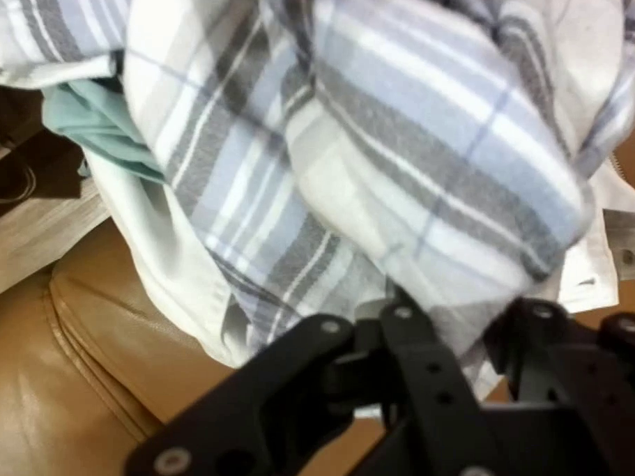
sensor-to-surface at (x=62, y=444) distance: 40.5cm
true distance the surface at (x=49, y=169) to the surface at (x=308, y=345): 69.1cm
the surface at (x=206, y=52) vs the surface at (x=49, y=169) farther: The surface at (x=49, y=169)
